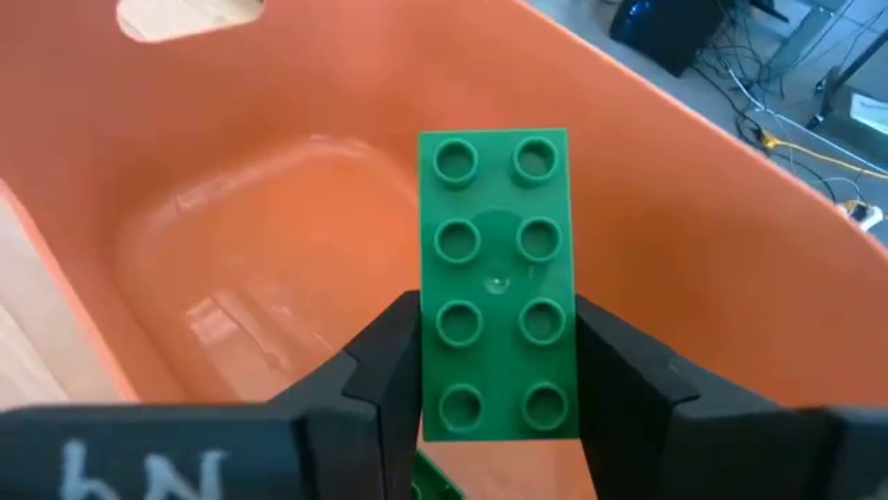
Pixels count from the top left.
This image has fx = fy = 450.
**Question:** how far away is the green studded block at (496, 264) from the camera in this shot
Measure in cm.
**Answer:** Along the camera's viewing axis, the green studded block at (496, 264) is 9.6 cm out.

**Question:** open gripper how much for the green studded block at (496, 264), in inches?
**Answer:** In reality, the green studded block at (496, 264) is 1.3 in wide.

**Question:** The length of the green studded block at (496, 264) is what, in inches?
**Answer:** Along its longest axis, the green studded block at (496, 264) measures 2.6 in.

